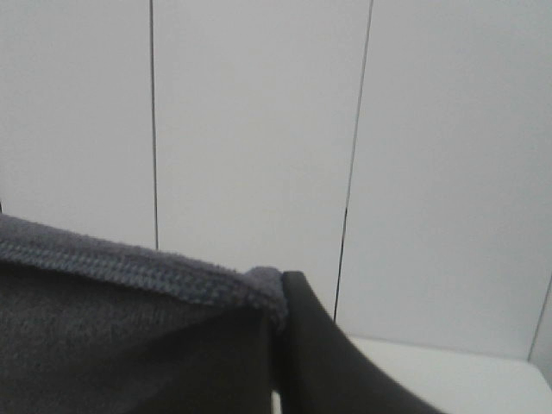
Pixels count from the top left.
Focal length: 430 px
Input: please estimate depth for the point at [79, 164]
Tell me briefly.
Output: The point at [79, 164] sits about 873 mm away.
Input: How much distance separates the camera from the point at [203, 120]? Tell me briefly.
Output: The point at [203, 120] sits about 802 mm away.
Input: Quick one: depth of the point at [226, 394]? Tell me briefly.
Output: Close to 64 mm.
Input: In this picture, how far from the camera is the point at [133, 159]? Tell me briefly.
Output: The depth is 850 mm.
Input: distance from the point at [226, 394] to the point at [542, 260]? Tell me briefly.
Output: approx 868 mm
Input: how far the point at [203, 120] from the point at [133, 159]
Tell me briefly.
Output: I get 169 mm.
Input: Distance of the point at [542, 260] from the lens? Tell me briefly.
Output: It's roughly 780 mm from the lens.
